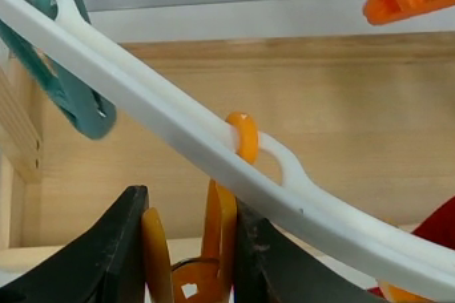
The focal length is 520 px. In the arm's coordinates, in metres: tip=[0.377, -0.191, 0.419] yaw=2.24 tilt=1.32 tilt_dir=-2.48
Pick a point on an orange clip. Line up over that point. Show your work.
Orange clip: pixel (196, 273)
Going straight down, the gripper lands at: (185, 200)
Error right in the image ≈ 0.003 m
Error up in the image ≈ -0.022 m
Image right, in the arm's axes = (cos(yaw), sin(yaw)) = (cos(2.24), sin(2.24)) = (-0.620, 0.784)
Image up, in the arm's axes = (-sin(yaw), cos(yaw)) = (-0.784, -0.620)
Move = error right * image right + error up * image up = 0.003 * (-0.620, 0.784) + (-0.022) * (-0.784, -0.620) = (0.015, 0.016) m
New position = tip + move = (0.377, -0.191) + (0.015, 0.016) = (0.392, -0.175) m
Length of the move = sqrt(0.015^2 + 0.016^2) = 0.022 m
Already lined up (within 0.02 m)? 0.022 >= 0.02, so no
